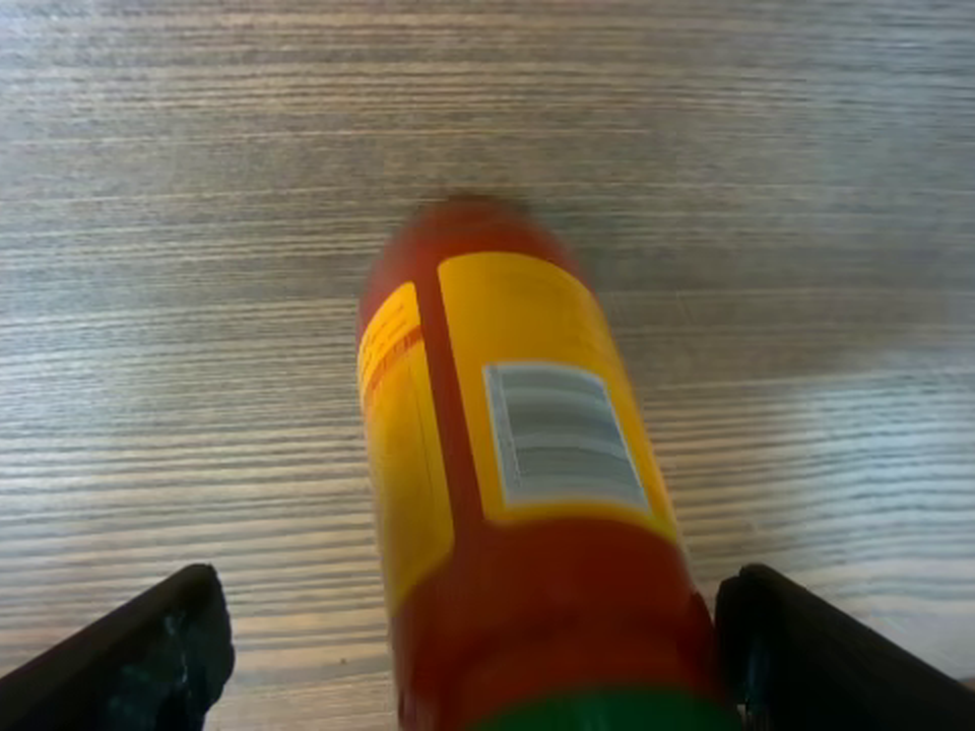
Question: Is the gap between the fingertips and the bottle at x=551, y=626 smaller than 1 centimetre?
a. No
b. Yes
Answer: a.

